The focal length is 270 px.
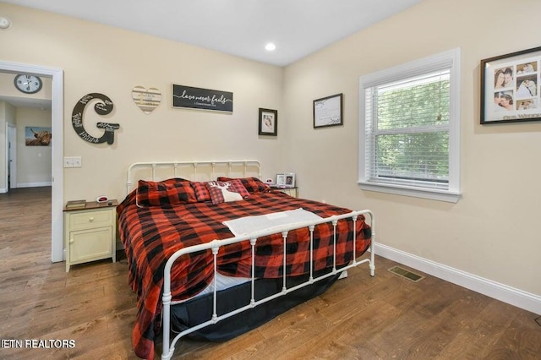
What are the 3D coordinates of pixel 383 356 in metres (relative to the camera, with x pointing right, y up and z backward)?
(0.68, -1.06, -1.63)

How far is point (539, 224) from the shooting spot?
6.68 ft

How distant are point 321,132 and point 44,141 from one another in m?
9.23

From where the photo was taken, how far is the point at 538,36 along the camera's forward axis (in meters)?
1.99

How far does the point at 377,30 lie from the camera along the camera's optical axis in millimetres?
3062

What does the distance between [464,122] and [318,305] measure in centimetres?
203

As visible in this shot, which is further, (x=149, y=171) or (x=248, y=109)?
(x=248, y=109)

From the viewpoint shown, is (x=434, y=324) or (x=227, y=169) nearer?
(x=434, y=324)

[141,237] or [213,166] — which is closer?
[141,237]

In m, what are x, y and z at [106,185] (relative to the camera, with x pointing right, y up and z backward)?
(-1.93, -0.06, -3.20)

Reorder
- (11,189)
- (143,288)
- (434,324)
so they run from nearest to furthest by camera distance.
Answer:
1. (143,288)
2. (434,324)
3. (11,189)

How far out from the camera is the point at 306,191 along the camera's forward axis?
165 inches

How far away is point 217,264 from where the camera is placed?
1.69 meters

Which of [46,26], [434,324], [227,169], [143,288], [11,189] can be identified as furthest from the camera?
[11,189]

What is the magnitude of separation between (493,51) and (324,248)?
2.11 m

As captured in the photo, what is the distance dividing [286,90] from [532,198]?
3355mm

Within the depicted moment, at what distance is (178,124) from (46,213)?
3586 mm

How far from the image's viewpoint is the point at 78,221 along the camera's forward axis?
9.08 ft

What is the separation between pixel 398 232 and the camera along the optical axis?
118 inches

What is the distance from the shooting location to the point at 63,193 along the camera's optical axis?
2.98 m

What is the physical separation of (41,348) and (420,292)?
110 inches

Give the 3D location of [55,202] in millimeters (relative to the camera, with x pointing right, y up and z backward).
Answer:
(-2338, -243, -2949)

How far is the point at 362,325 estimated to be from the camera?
1.91 metres
